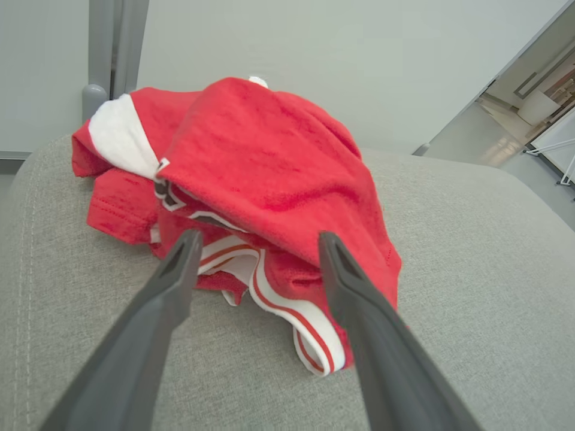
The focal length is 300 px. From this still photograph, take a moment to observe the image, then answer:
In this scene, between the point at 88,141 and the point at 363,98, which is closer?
the point at 88,141

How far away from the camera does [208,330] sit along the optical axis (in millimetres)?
190

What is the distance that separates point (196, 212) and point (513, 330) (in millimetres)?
378

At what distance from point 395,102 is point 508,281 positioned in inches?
22.79

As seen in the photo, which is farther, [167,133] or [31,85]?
[31,85]

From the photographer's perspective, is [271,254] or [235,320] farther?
[235,320]

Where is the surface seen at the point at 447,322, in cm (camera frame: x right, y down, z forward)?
(15.2, 10.2, 30.0)

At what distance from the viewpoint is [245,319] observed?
20.5 centimetres

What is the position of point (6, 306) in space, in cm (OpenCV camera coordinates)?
(-19.4, 6.4, 17.6)

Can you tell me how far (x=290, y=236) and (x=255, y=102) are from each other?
0.246 ft

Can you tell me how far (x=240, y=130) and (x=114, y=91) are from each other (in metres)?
0.477

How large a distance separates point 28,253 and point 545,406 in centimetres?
47.5

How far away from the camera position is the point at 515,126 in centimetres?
353.7

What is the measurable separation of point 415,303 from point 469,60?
0.804 meters

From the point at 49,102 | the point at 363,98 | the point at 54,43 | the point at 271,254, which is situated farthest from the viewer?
the point at 363,98

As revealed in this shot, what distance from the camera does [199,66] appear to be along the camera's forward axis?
20.52 inches

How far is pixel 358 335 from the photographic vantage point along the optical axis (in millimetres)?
77

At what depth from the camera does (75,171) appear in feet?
0.656

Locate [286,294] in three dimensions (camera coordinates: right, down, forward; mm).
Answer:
(-1, 41, 155)

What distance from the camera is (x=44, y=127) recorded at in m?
0.474

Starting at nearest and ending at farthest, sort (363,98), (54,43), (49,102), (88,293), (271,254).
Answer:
1. (271,254)
2. (88,293)
3. (54,43)
4. (49,102)
5. (363,98)

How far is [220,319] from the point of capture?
0.649 feet

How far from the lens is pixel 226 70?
1.801 ft
